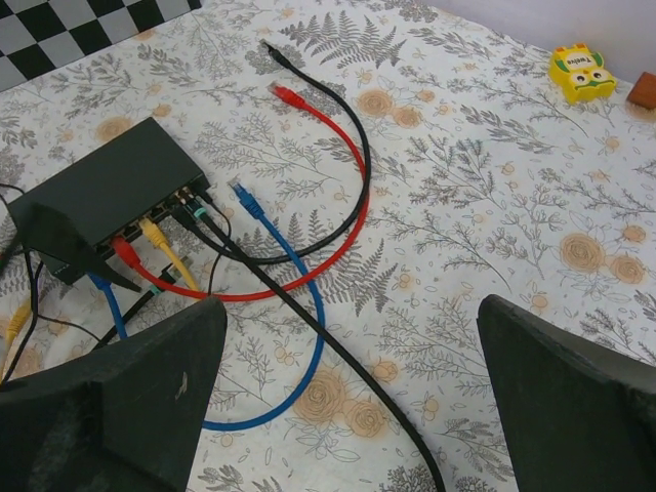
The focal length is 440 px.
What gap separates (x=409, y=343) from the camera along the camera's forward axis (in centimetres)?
36.4

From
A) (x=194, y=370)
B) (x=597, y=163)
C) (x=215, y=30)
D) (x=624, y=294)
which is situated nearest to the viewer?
(x=194, y=370)

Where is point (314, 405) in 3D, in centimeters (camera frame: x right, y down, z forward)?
(-1.0, 12.6, 34.9)

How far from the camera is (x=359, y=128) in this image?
0.467 m

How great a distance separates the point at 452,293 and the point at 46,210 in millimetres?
299

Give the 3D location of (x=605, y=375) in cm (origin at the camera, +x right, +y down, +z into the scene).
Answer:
(5.0, 2.3, 7.6)

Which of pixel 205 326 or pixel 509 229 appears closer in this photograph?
pixel 205 326

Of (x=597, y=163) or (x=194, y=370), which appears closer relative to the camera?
(x=194, y=370)

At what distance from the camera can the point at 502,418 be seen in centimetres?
12.4

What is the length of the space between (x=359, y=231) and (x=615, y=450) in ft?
1.153

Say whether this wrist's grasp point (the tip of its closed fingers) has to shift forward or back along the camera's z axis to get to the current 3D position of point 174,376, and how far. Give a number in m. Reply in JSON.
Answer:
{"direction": "back", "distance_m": 0.039}

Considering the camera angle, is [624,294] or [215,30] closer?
[624,294]

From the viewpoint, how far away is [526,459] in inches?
4.16

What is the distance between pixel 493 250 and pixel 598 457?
342 mm

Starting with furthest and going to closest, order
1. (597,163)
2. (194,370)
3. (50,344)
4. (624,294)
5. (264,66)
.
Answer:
(264,66) → (597,163) → (50,344) → (624,294) → (194,370)

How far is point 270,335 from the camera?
378 mm

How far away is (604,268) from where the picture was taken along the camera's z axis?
37.9 centimetres

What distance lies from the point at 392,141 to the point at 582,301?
23.8cm

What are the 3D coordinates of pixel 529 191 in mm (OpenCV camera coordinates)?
(197, -54, 421)

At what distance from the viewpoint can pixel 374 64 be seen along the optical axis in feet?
1.699

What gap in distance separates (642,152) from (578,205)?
0.101 metres

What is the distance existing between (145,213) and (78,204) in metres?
0.065

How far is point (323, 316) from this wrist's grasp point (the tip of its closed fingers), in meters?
0.233

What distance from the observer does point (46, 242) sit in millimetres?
246

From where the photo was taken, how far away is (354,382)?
0.354m

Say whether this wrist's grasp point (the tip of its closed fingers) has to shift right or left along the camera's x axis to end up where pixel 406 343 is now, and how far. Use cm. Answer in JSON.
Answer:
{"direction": "right", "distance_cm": 5.7}

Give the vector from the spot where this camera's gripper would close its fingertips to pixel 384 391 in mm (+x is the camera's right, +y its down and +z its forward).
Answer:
(37, 95, 199)
